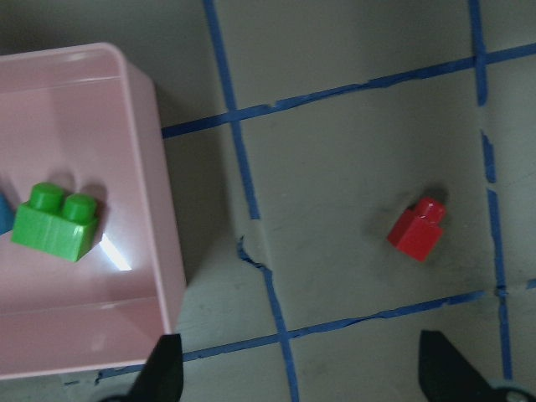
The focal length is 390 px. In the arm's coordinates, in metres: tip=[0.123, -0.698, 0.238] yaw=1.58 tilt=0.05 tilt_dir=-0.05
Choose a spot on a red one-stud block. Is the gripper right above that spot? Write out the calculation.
Red one-stud block: pixel (415, 232)
Where the gripper would land: (283, 224)
Error right in the picture: about 0.125 m
Error up in the picture: about -0.003 m
Picture right, in the arm's axes = (cos(yaw), sin(yaw)) = (cos(1.58), sin(1.58)) = (-0.009, 1.000)
Picture up, in the arm's axes = (-sin(yaw), cos(yaw)) = (-1.000, -0.009)
Move = error right * picture right + error up * picture up = 0.125 * (-0.009, 1.000) + (-0.003) * (-1.000, -0.009) = (0.002, 0.125) m
Target = tip + move = (0.123, -0.698) + (0.002, 0.125) = (0.125, -0.573) m
Length of the move = sqrt(0.002^2 + 0.125^2) = 0.125 m
Lined up (within 0.02 m)? 0.125 >= 0.02, so no
